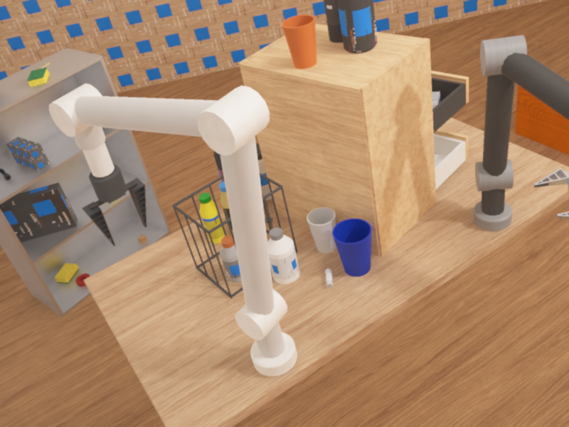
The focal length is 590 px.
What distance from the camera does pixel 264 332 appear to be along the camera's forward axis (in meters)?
1.073

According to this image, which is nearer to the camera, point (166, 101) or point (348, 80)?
point (166, 101)

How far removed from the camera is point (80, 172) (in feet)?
9.271

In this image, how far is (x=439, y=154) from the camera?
1.629 meters

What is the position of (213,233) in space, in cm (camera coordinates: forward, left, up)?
(150.5, 18.1, -5.2)

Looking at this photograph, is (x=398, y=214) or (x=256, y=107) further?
(x=398, y=214)

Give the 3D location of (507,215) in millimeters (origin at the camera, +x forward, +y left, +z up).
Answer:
(1348, -511, -6)

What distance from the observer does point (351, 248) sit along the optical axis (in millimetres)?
1267

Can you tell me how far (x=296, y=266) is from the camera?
134.9 centimetres

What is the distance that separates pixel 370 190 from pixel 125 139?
1.741 m

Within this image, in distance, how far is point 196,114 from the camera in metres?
0.826

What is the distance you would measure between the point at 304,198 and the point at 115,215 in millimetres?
1859

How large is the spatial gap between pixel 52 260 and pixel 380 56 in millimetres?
2175

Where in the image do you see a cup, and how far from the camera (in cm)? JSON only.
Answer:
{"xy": [323, 230], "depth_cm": 136.3}

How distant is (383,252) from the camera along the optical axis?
1369 mm

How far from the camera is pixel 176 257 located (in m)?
1.511

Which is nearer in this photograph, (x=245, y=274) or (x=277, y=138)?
(x=245, y=274)

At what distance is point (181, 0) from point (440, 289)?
2.935 meters
